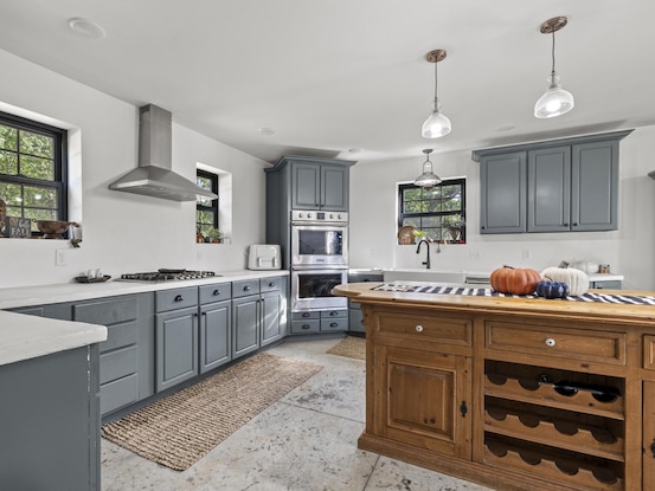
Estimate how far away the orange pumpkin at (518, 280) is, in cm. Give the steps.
Opposite edges: (490, 274), (541, 280)
Physical size ≈ 27.0 cm
Size in pixels = √((541 - 490)² + (280 - 274)²) = 51 px
Focal length ≈ 350 px
Distance from the camera = focal length × physical size / size in pixels = 350 × 27.0 / 51 = 185.3 cm
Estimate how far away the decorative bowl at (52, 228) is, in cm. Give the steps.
Opposite edges: (36, 223), (69, 225)
Physical size ≈ 23.5 cm
Size in pixels = √((69 - 36)² + (225 - 223)²) = 33 px
Distance from the camera = focal length × physical size / size in pixels = 350 × 23.5 / 33 = 249.2 cm
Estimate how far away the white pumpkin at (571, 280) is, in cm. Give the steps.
Opposite edges: (547, 267), (586, 292)
Physical size ≈ 24.3 cm
Size in pixels = √((586 - 547)² + (292 - 267)²) = 46 px
Distance from the camera = focal length × physical size / size in pixels = 350 × 24.3 / 46 = 184.9 cm
